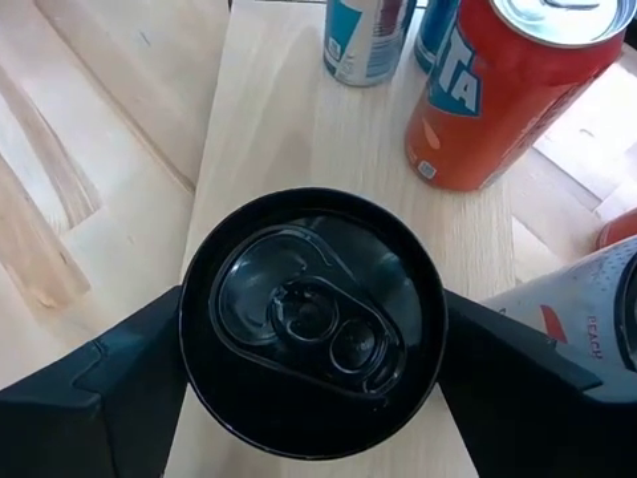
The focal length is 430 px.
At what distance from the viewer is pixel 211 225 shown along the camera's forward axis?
0.865ft

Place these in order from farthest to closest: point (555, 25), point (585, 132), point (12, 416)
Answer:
point (585, 132) > point (555, 25) > point (12, 416)

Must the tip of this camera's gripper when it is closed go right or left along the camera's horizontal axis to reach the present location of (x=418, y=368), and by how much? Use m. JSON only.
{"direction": "right", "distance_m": 0.020}

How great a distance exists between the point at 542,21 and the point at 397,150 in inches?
4.93

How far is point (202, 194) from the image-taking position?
10.63 inches

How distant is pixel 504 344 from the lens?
7.7 cm

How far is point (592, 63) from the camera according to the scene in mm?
171

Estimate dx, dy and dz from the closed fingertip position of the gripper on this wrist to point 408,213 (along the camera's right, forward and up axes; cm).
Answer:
(5.4, 16.1, 3.4)

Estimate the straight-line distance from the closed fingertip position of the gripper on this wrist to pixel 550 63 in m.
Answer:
0.13

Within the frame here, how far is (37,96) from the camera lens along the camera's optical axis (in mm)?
341

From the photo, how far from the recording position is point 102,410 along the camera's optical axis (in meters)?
0.06

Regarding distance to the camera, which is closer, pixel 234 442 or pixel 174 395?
pixel 174 395

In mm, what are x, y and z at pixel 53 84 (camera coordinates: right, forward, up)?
(-227, 346, 133)

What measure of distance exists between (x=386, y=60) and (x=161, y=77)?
19.1cm

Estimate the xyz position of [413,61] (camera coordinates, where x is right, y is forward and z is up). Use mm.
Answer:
(65, 305, 123)

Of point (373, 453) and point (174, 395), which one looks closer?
point (174, 395)

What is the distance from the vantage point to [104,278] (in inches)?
11.63

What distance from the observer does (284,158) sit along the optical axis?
0.920 ft

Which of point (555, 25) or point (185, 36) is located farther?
point (185, 36)

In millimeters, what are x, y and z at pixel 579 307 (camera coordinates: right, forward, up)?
(63, 110, -17)

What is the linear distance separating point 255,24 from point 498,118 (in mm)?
201

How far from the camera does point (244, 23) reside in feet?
1.03

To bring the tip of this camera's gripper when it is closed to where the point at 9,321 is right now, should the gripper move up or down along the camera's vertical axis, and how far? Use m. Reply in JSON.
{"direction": "down", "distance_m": 0.041}

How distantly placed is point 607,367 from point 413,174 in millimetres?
218

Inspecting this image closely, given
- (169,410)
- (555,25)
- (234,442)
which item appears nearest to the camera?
(169,410)

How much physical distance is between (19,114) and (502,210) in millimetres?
377

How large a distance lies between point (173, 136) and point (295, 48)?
116 mm
